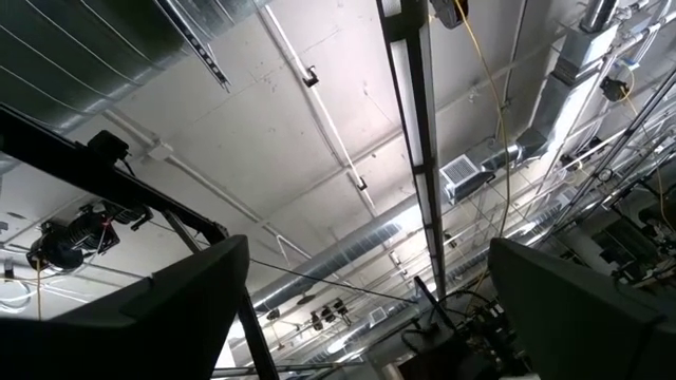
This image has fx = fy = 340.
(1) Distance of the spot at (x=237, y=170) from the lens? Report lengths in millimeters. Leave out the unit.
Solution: 2697
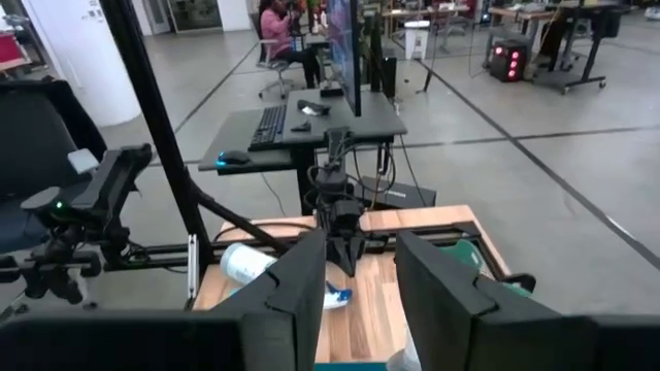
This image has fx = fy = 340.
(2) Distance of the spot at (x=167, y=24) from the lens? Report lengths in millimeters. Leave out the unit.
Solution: 6145
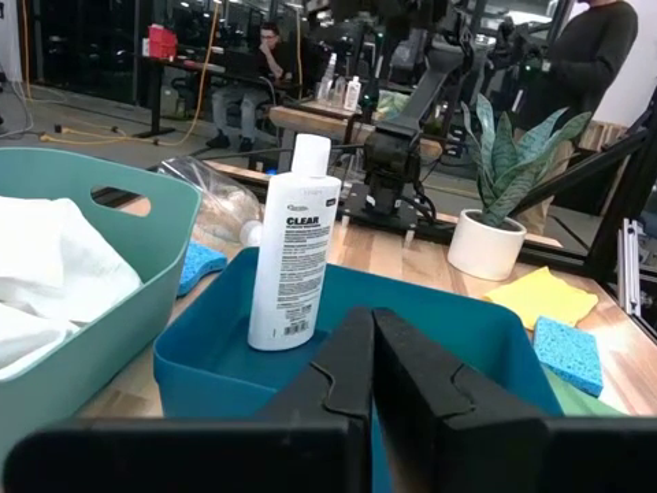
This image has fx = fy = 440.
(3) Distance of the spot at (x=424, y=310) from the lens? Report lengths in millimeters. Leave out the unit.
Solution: 411
